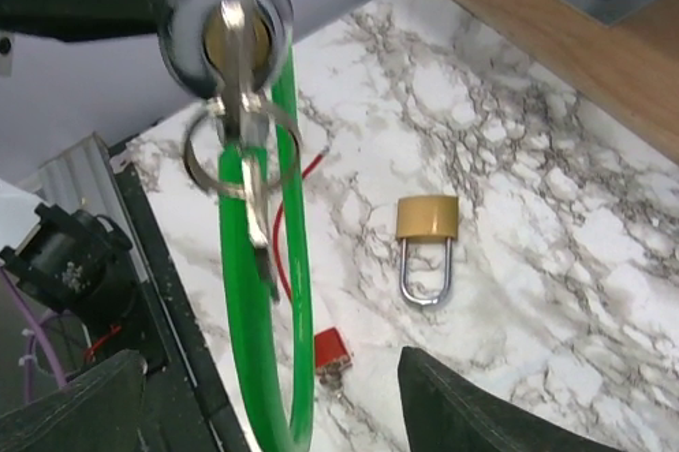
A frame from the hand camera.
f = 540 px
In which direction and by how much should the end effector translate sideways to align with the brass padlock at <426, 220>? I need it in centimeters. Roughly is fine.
About 13 centimeters right, I think.

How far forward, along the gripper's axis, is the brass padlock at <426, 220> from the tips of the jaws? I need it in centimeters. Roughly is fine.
Around 29 centimeters to go.

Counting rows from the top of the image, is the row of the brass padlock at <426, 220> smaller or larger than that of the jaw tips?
The row number is smaller for the brass padlock at <426, 220>.

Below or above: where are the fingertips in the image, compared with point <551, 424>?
The fingertips appear above point <551, 424> in the image.

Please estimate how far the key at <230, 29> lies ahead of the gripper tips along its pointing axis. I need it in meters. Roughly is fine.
Roughly 0.01 meters ahead of the tips.

